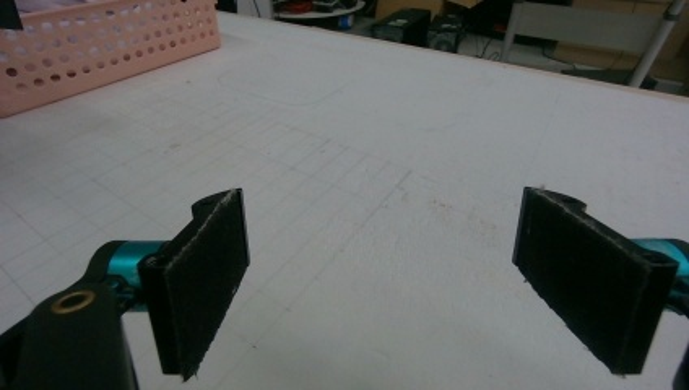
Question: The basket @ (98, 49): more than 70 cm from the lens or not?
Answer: No

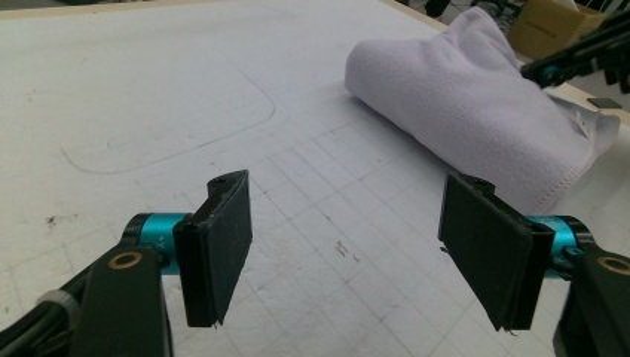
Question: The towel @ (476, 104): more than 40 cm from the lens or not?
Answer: No

